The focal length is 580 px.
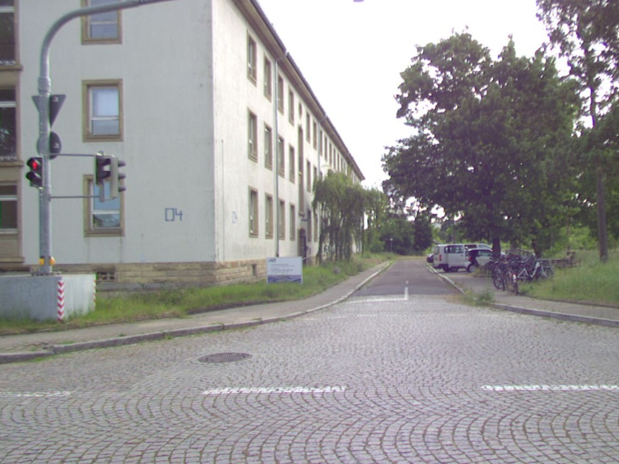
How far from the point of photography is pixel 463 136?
27.3 meters

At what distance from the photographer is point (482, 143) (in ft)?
93.4

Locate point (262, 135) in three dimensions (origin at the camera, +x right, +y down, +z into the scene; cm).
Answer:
(-222, -460, 2901)

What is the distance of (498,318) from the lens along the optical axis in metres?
12.0

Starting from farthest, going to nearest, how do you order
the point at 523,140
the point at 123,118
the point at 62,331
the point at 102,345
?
the point at 523,140 → the point at 123,118 → the point at 62,331 → the point at 102,345

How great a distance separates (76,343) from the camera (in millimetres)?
10548

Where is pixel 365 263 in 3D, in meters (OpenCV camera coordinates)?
(4.78, 2.60, 48.45)

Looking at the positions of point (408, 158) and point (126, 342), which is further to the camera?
point (408, 158)

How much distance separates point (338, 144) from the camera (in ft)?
188

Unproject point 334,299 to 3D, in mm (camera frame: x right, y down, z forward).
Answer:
(815, 2053, 17987)

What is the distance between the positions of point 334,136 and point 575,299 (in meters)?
41.3

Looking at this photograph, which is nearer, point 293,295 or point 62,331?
point 62,331

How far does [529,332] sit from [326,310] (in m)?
6.75

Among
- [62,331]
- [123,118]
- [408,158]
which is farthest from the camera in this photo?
[408,158]

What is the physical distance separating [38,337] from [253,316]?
4.67 metres

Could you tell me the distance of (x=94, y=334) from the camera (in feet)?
37.0

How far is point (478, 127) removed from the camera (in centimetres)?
2609

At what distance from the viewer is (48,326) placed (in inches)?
468

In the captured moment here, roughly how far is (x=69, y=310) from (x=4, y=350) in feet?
7.62

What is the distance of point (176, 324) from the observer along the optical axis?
491 inches

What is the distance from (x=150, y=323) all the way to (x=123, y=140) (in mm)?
11782

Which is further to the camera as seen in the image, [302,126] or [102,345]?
[302,126]

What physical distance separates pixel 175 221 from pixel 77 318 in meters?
9.79
